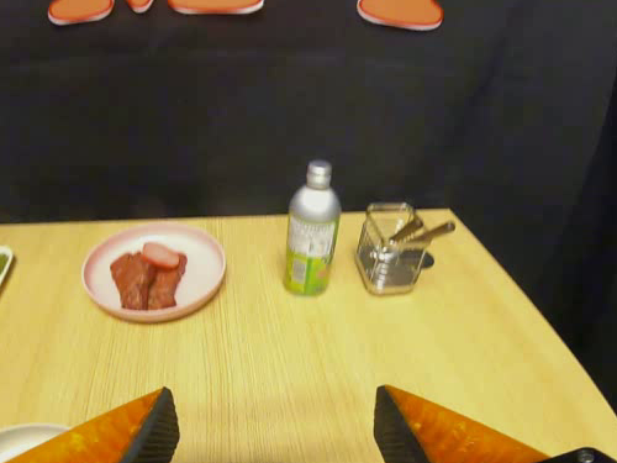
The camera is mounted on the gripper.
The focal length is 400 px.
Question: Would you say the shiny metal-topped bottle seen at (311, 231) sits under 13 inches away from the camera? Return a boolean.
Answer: False

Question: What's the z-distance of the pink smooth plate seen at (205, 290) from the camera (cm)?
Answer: Roughly 51.3 centimeters.

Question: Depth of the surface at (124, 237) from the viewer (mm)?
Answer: Roughly 591 millimeters.

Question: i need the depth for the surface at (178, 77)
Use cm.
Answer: Roughly 56.9 centimeters.

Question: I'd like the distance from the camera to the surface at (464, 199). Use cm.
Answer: Roughly 77.1 centimeters.

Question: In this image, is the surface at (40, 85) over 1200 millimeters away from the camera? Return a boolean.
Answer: False

